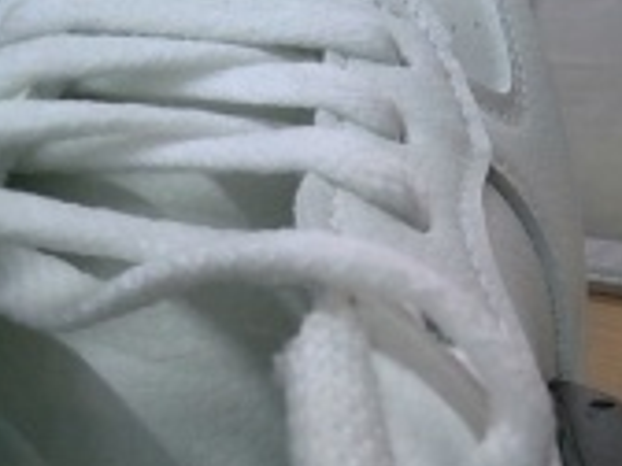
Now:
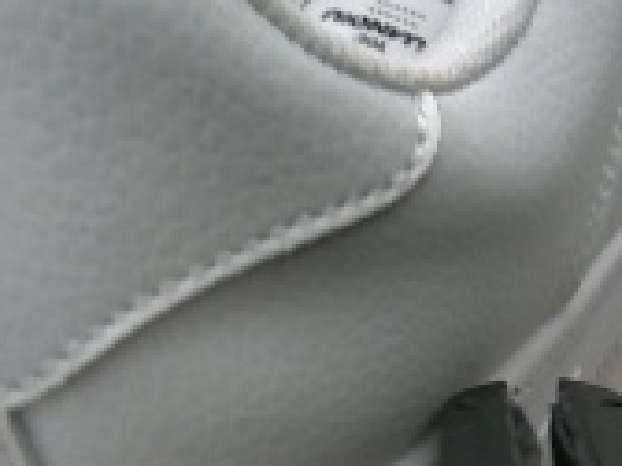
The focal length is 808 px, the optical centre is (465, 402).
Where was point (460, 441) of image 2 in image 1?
on the gripper
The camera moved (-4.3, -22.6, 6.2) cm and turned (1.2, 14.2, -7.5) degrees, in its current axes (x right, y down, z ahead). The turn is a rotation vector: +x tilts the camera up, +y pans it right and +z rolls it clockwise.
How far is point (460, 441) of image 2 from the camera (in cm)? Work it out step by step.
Match in image 1: it moves with the camera, so can't triangulate
Estimated depth ≈ 8.8 cm
